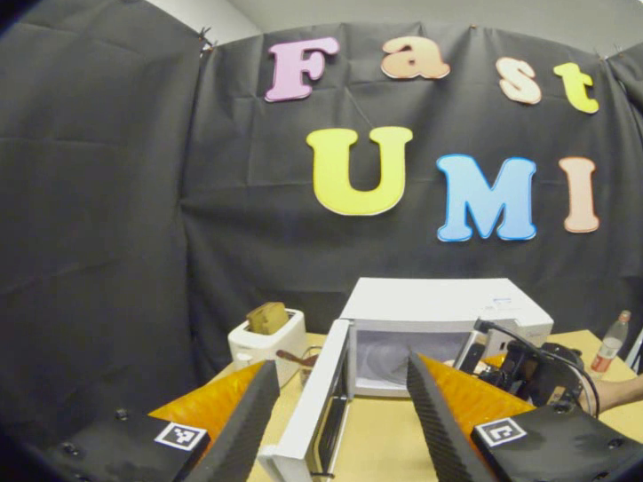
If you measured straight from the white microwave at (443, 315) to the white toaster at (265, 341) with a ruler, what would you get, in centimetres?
38.5cm

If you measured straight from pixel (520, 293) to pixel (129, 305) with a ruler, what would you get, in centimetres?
109.7cm

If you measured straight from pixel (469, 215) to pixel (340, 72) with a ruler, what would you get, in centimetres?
73.7cm

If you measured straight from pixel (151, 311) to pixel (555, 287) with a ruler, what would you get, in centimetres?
140.4cm

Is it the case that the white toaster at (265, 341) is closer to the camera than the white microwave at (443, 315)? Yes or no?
no

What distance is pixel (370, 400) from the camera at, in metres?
0.579m

